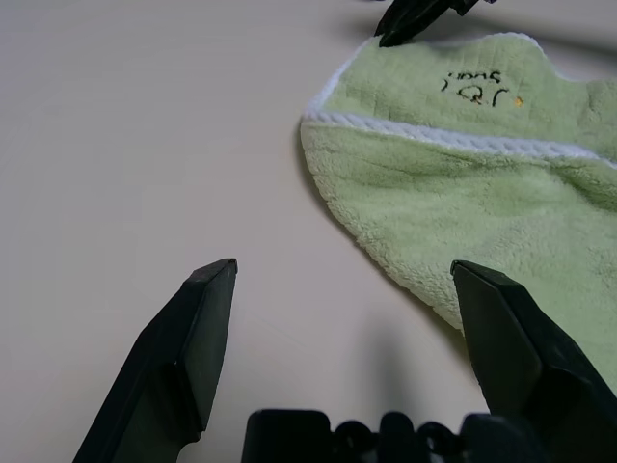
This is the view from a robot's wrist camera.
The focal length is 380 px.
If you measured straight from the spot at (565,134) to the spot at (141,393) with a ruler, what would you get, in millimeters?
281
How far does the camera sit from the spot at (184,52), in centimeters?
31.0
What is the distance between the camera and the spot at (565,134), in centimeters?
24.5
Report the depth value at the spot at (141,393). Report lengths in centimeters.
6.8
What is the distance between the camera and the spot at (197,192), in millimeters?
210
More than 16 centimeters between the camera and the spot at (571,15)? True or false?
true
